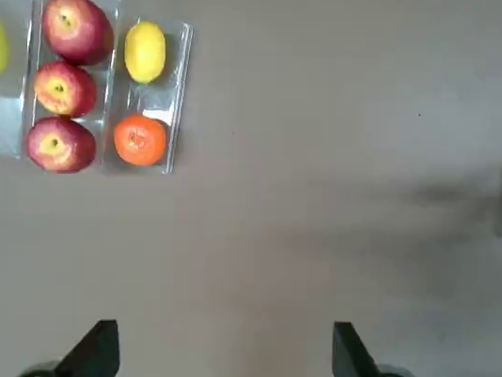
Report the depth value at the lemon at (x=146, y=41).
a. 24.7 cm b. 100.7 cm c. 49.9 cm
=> c
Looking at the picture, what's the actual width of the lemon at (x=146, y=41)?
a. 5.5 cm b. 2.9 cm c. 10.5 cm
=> a
